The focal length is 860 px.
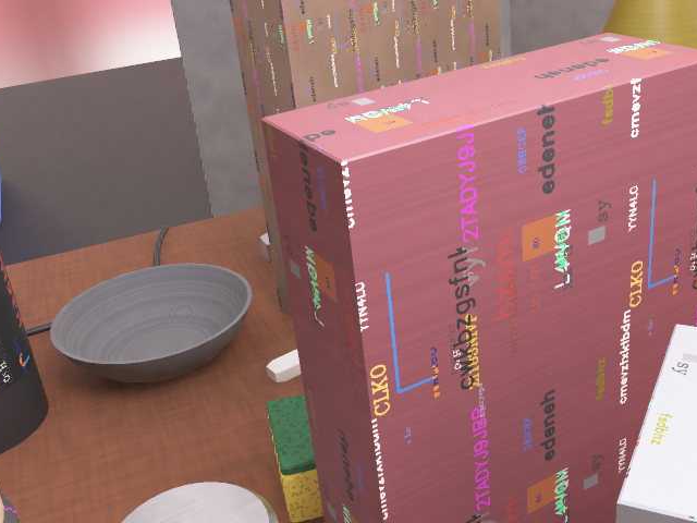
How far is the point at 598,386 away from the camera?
372 mm

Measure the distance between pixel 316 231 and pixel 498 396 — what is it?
0.338 feet

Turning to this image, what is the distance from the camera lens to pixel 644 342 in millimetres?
377

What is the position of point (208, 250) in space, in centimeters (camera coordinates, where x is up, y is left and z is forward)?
(1.0, 12.8, 79.0)

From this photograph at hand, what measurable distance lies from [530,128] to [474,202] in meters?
0.033

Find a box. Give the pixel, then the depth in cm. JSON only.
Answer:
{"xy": [494, 276], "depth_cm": 32.0}

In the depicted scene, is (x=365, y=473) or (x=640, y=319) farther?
(x=640, y=319)

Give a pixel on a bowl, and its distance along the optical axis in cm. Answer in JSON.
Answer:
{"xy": [153, 321], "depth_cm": 66.5}

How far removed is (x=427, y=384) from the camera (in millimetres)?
323

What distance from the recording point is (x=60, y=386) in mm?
610

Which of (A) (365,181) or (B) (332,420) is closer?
(A) (365,181)

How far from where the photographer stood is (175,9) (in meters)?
1.949

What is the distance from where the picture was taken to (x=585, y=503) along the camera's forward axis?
398mm

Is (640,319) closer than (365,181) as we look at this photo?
No

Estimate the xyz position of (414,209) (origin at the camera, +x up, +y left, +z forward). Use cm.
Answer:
(1.8, -2.2, 29.1)

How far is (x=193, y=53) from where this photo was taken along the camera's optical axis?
1995 mm

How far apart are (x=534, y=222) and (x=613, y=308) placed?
2.65 inches

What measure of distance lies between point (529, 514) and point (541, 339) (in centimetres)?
8.9

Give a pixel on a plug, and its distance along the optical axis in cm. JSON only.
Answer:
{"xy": [284, 367], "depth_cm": 58.0}

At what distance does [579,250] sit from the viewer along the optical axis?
33.7 centimetres
